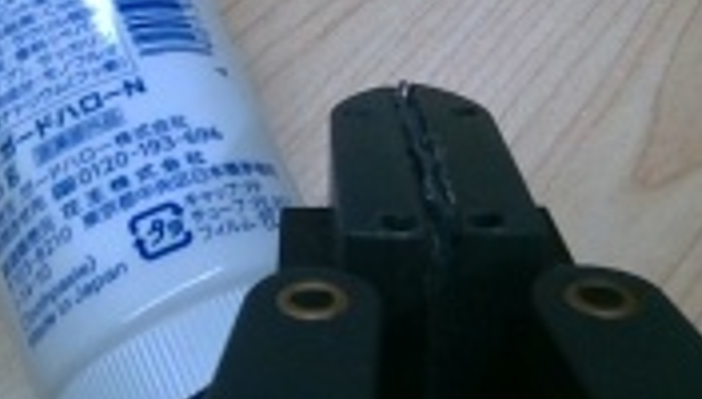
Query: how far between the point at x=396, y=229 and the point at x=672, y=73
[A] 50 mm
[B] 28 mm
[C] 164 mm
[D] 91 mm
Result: D
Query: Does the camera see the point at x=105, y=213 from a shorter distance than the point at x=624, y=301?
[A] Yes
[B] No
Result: B
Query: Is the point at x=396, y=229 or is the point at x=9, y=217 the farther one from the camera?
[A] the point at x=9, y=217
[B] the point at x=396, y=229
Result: A
